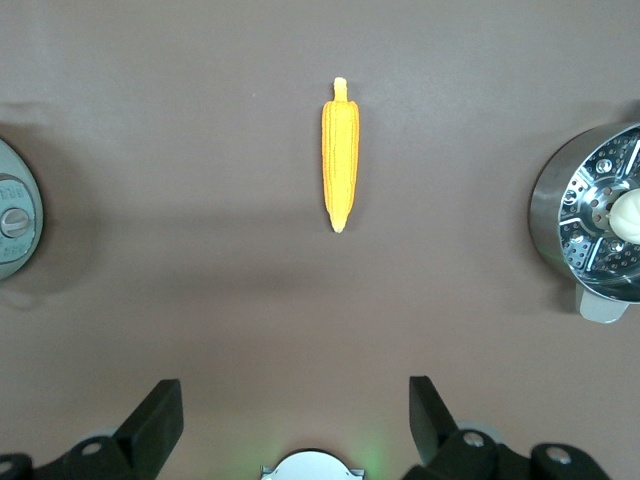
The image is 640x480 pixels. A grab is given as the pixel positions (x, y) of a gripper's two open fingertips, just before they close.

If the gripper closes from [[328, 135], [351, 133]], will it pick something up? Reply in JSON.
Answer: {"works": false, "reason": "too_narrow"}

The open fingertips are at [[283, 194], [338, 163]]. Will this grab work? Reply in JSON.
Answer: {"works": false, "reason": "finger_hits_object"}

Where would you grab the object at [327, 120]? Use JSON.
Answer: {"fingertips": [[316, 158], [365, 157]]}

